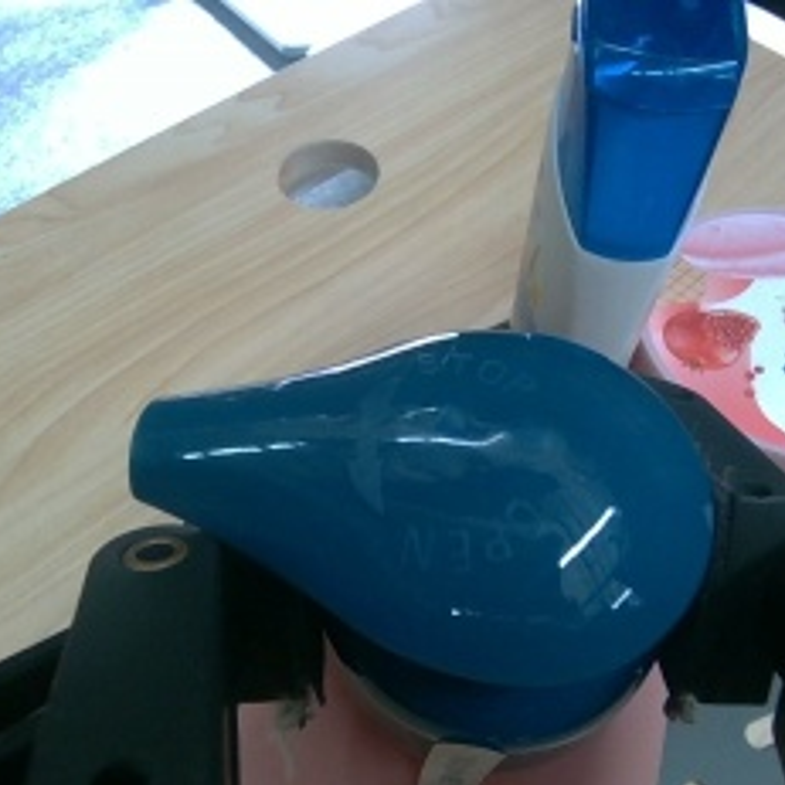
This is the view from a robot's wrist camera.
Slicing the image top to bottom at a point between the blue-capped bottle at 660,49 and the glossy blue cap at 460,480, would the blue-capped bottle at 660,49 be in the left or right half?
right
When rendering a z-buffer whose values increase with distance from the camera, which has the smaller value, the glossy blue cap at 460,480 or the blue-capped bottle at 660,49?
the glossy blue cap
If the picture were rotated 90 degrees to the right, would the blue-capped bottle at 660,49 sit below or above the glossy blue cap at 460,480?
below
